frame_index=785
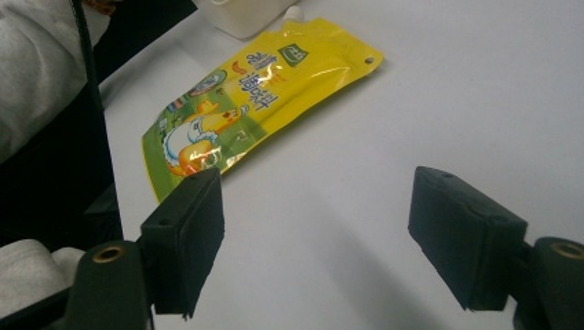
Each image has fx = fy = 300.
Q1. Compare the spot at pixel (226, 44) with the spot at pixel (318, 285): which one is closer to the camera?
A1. the spot at pixel (318, 285)

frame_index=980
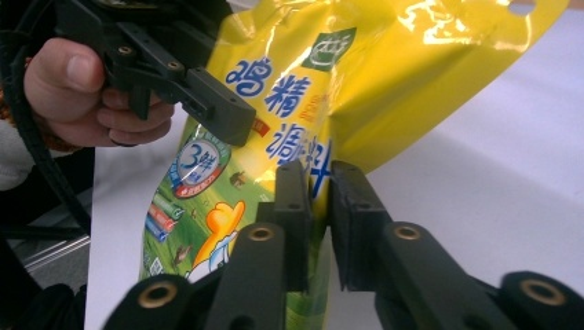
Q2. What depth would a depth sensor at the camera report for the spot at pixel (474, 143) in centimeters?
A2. 20.6 centimeters

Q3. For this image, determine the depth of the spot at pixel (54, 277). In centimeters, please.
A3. 112.6 centimeters

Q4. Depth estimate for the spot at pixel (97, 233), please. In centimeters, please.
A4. 22.7 centimeters

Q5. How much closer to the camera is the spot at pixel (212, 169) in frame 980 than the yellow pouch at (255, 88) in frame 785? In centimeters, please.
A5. 8.7 centimeters

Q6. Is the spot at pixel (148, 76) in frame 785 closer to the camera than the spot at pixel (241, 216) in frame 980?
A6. nope

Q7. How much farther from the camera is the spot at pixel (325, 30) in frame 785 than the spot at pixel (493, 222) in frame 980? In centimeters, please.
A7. 10.1 centimeters

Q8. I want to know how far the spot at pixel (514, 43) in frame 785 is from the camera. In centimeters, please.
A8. 18.7 centimeters

